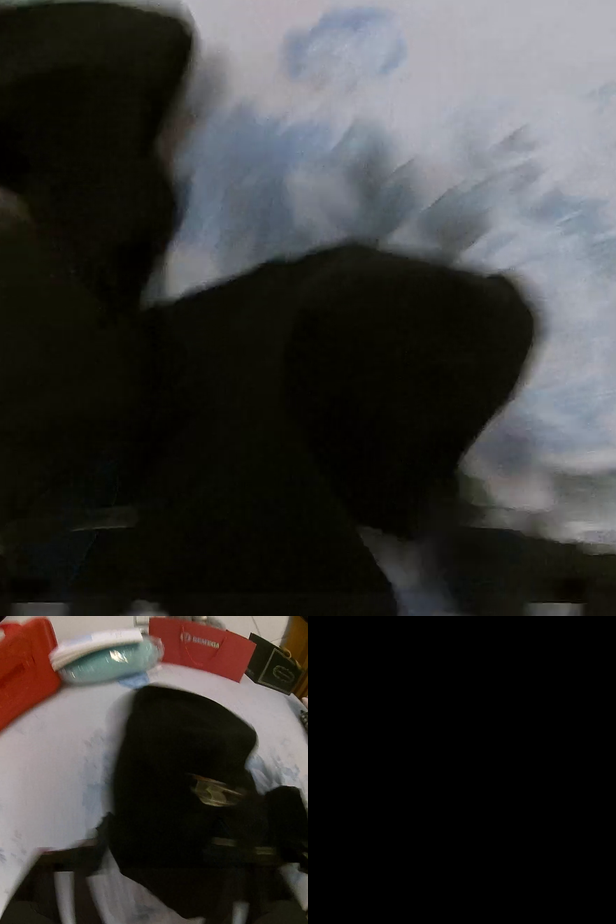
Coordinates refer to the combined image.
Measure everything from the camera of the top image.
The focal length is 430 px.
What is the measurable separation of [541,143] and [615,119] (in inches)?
1.75

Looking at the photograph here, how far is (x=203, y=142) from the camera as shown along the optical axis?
0.560ft

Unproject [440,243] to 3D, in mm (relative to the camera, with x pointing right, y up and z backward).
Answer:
(44, 22, -138)

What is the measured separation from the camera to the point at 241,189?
0.16 metres

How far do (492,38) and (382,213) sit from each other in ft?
0.36

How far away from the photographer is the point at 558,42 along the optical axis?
0.15 meters

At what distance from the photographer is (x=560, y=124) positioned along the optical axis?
0.458ft

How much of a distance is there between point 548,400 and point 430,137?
0.335 feet

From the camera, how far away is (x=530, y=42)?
152 mm

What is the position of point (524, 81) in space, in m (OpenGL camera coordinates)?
(0.092, 0.096, -0.148)

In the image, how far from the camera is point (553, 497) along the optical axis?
110 mm

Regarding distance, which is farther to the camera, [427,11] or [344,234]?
[427,11]

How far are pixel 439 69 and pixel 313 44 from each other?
60 mm

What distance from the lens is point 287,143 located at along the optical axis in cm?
16.1

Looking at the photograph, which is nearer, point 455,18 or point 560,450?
point 560,450

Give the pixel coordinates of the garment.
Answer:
[52, 339]

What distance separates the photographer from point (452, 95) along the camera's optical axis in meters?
0.15

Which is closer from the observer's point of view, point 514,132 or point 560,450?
point 560,450
